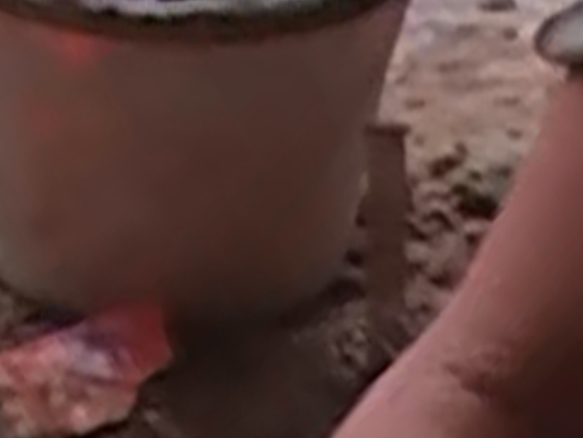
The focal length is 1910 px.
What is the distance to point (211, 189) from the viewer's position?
2.737 ft

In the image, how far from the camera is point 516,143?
3.459 feet

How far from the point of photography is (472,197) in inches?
38.97

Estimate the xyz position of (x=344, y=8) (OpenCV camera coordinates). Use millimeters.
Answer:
(21, -86, 788)

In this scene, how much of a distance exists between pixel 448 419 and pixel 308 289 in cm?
60.8

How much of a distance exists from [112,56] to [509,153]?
0.34 metres

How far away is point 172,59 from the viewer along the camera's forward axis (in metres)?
0.78

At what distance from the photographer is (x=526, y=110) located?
1089mm

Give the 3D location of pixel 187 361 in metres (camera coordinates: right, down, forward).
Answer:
(-0.046, 0.063, 0.843)

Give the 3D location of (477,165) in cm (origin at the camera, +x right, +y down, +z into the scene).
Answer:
(9.6, -2.8, 100.9)

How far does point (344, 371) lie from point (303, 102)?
0.12 meters

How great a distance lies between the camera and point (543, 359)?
1.005 feet

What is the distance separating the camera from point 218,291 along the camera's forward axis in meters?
0.87

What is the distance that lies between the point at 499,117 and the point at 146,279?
0.971 feet

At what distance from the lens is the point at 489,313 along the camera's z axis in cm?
31.3

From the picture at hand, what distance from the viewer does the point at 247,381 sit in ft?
2.76

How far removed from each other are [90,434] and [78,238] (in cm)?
8.6
